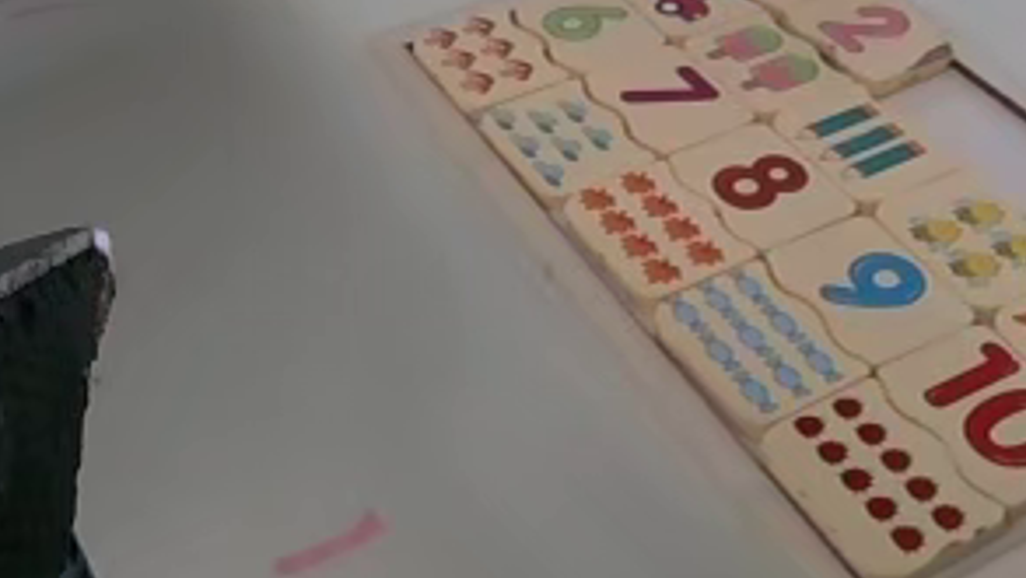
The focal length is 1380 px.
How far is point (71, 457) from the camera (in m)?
0.10
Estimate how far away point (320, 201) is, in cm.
30.9
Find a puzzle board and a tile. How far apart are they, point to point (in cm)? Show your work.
Puzzle board: pixel (807, 201), depth: about 29.4 cm
Tile: pixel (877, 481), depth: about 23.9 cm
Offset across the image: about 4.8 cm
Depth offset = 29.4 - 23.9 = 5.5 cm
Straight-line distance = sqrt(offset across the image^2 + depth offset^2) = sqrt(4.8^2 + 5.5^2) = 7.3 cm
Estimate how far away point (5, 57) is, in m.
0.36
